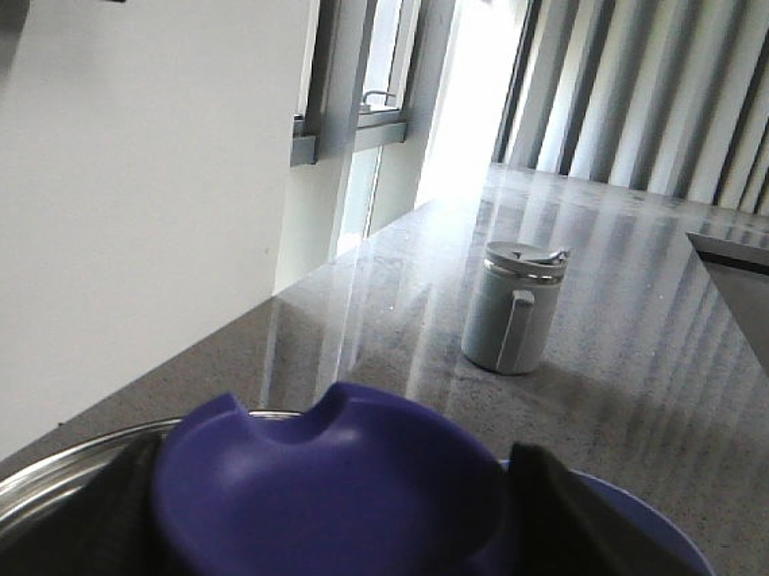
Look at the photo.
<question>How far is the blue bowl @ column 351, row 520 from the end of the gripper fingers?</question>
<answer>1.6 cm</answer>
